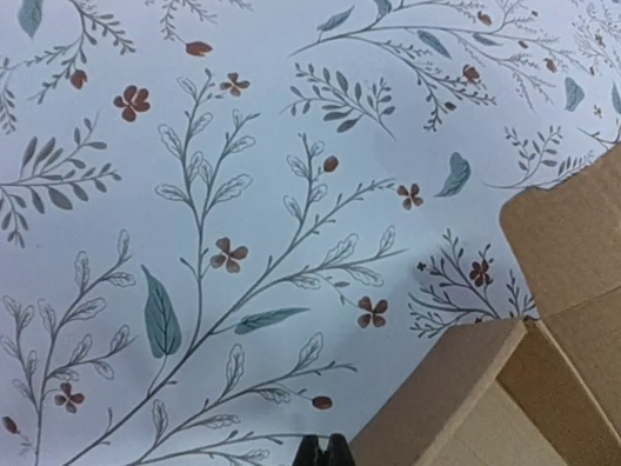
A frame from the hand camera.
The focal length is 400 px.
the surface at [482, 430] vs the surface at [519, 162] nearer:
The surface at [482, 430].
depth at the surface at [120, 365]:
13.7 cm.
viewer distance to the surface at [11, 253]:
13.4 cm.
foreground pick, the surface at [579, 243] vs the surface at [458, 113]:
The surface at [579, 243].
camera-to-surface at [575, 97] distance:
22.1 cm.
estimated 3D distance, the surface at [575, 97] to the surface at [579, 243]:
18.8 cm.
